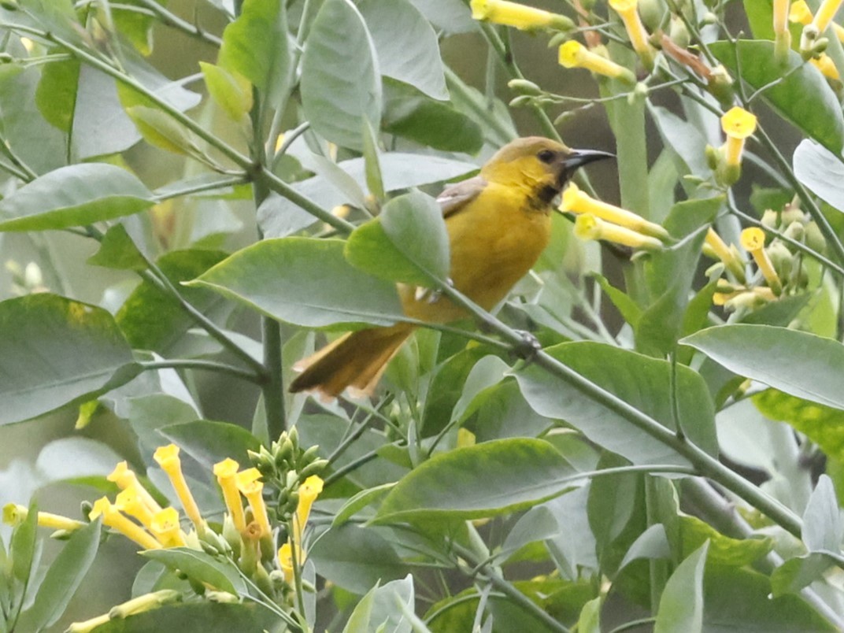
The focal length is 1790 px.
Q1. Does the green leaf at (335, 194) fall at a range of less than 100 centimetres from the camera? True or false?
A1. True

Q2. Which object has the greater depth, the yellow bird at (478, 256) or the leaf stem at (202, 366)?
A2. yellow bird

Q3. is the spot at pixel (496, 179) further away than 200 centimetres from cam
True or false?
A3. False

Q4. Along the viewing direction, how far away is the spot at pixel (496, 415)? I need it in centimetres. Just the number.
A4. 70.8

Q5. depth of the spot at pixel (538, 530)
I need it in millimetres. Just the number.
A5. 696

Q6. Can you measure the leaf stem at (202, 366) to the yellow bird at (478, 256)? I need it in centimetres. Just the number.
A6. 23.8

